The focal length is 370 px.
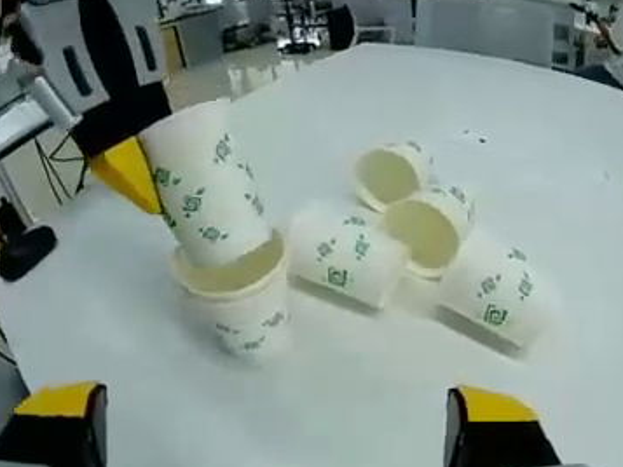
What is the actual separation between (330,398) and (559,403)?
0.541 ft

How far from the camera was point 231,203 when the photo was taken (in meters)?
0.194

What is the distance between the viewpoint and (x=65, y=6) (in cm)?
12.3

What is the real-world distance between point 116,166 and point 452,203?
0.808ft

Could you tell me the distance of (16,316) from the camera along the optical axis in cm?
30.1

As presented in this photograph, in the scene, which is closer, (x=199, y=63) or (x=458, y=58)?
(x=458, y=58)

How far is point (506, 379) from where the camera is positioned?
21.8 cm

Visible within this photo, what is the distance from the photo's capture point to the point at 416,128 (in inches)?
20.90

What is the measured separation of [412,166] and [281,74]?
3338 mm

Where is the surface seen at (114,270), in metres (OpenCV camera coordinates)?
(-0.208, 0.043, 0.349)

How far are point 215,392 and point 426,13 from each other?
1.147 meters

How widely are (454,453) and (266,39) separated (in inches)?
211.43

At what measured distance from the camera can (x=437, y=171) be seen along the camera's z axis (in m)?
0.429

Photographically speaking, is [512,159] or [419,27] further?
[419,27]

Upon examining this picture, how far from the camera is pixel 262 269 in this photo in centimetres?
22.4

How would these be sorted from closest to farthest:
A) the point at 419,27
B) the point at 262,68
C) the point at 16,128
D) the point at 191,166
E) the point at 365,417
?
the point at 191,166 < the point at 365,417 < the point at 16,128 < the point at 419,27 < the point at 262,68

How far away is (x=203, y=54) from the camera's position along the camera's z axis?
13.550ft

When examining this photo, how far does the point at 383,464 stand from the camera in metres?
0.188

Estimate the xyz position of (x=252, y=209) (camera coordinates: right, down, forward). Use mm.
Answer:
(-33, -13, 204)

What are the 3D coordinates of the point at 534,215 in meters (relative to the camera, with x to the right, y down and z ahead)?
(0.243, -0.016, 0.345)

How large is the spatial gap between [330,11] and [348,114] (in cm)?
364.4

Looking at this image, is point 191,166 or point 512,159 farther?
point 512,159

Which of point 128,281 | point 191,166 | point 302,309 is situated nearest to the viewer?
point 191,166
